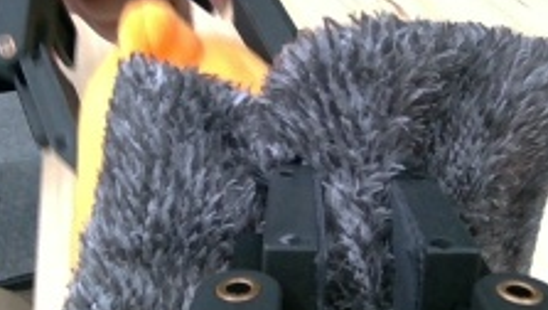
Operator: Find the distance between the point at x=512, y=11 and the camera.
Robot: Approximately 37.8 centimeters.
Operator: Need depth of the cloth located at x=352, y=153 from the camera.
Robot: About 9.3 centimeters.
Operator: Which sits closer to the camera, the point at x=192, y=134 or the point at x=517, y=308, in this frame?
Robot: That's the point at x=517, y=308.
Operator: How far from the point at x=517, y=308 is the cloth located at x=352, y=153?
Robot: roughly 3.7 centimeters
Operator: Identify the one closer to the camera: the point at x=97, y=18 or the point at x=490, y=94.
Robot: Looks like the point at x=490, y=94.
